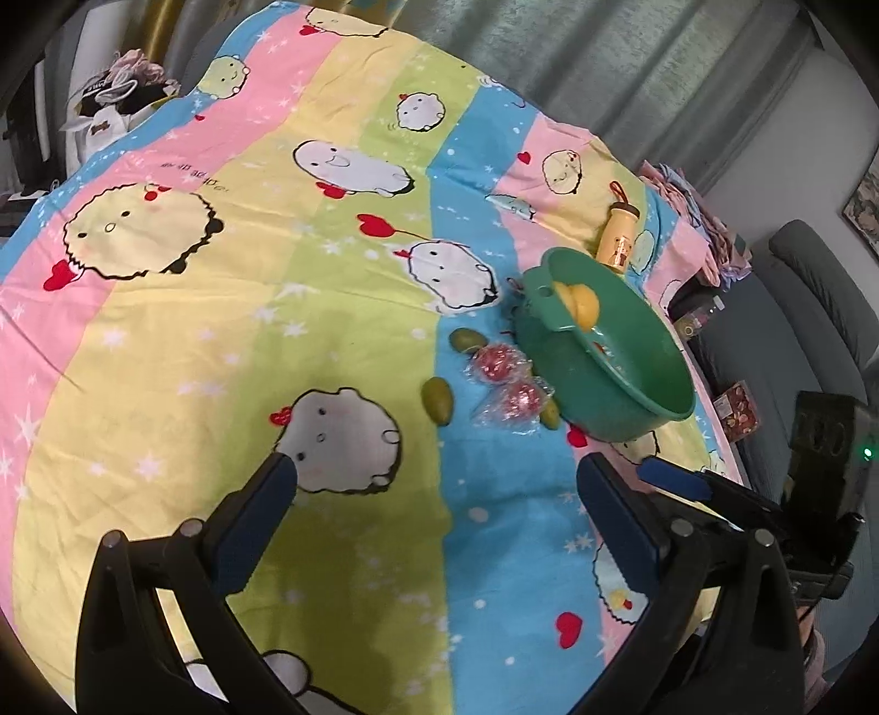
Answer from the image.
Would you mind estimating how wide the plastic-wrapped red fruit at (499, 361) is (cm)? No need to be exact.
4 cm
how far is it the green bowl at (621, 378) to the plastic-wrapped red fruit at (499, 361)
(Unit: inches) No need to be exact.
3 in
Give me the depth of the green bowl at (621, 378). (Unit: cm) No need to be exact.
20 cm
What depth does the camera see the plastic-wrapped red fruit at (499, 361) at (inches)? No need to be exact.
9 in
